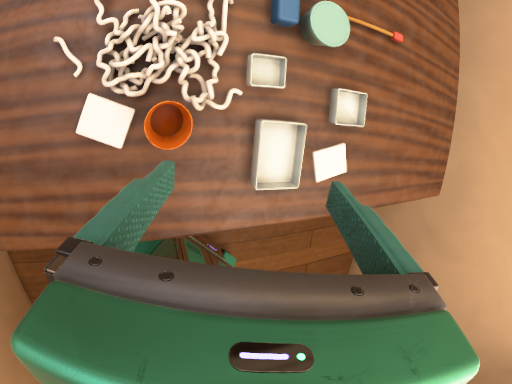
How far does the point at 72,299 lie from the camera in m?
0.051

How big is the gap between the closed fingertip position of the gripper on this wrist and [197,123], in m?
0.322

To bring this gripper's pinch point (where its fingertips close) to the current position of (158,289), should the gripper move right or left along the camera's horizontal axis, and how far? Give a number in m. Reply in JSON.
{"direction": "left", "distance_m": 0.024}

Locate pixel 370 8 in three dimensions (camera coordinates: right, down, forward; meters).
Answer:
(0.302, -0.484, 0.513)

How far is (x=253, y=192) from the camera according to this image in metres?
0.581

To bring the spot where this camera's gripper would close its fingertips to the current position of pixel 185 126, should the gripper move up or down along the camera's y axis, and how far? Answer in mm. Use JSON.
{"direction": "up", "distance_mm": 109}

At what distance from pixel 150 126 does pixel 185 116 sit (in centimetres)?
7.0

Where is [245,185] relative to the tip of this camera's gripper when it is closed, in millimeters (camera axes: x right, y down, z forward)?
(-20, -8, 359)

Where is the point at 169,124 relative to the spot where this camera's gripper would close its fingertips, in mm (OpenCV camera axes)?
(-160, -120, 246)

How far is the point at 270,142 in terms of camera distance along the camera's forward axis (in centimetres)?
54.9

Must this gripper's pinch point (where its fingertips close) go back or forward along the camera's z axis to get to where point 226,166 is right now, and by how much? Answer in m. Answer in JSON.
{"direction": "forward", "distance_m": 0.327}

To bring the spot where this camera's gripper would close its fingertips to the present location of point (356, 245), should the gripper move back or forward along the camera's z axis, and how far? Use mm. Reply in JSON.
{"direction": "back", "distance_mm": 60}

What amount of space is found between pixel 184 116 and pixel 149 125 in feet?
0.214

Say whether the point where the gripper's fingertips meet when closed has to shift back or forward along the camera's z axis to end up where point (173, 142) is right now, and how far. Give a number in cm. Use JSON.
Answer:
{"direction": "forward", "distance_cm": 20.9}

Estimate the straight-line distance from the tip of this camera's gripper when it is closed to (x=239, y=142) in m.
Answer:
0.335

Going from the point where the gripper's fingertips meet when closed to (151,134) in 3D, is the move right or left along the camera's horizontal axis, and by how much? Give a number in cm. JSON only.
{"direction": "left", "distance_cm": 17.5}

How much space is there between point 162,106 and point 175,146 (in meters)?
0.107

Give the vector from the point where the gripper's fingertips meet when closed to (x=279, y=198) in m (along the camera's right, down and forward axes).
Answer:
(0.059, 0.022, 0.403)

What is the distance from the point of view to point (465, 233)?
41.43 inches

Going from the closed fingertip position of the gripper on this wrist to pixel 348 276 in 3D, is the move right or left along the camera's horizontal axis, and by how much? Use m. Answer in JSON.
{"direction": "right", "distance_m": 0.034}
